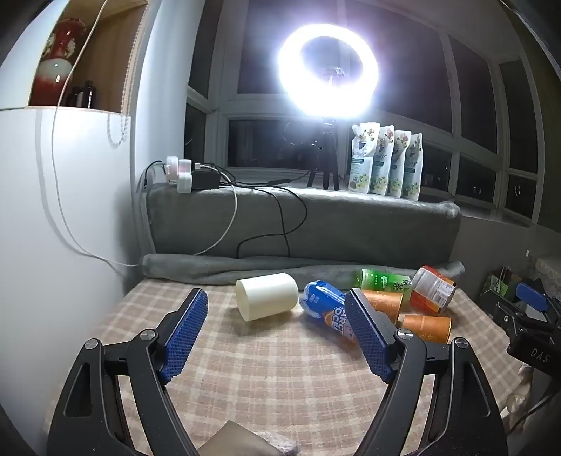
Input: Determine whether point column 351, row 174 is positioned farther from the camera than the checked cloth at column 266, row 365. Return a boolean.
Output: true
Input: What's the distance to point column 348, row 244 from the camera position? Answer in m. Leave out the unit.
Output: 0.482
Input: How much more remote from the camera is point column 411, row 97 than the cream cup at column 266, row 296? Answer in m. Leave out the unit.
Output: 0.667
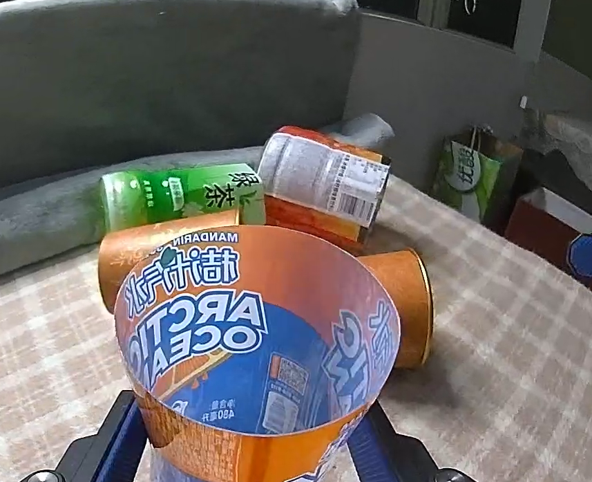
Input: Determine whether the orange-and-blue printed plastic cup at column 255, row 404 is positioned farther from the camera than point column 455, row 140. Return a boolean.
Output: false
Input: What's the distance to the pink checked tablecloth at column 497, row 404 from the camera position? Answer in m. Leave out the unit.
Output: 0.232
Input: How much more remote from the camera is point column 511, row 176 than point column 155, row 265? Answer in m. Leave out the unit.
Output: 0.685
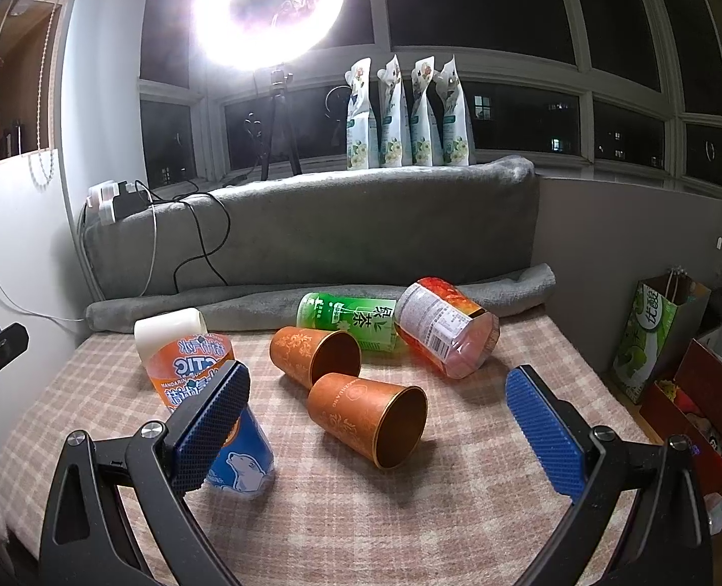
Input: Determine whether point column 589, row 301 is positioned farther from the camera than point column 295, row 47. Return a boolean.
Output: true
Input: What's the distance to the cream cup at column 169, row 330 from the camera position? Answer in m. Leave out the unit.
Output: 0.347
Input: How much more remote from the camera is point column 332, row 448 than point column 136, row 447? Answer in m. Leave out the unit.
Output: 0.201
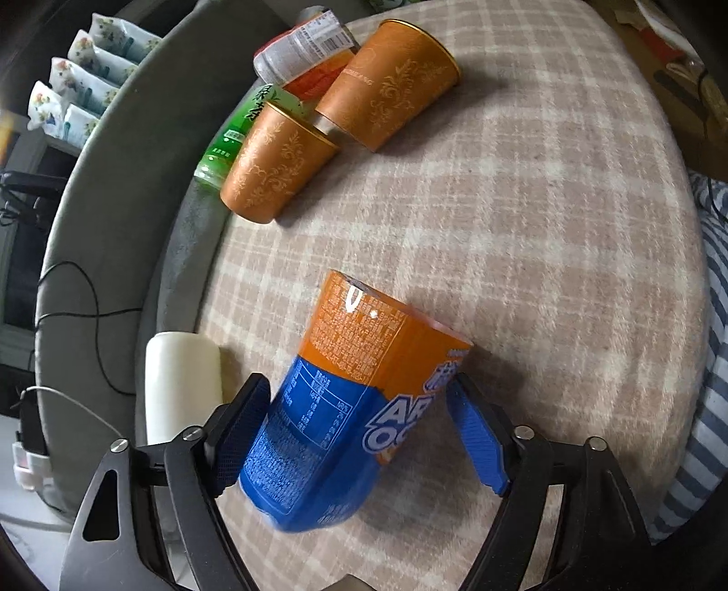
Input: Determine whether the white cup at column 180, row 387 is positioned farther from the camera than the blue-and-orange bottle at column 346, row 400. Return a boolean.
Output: true
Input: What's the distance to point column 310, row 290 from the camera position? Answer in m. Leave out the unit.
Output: 0.191
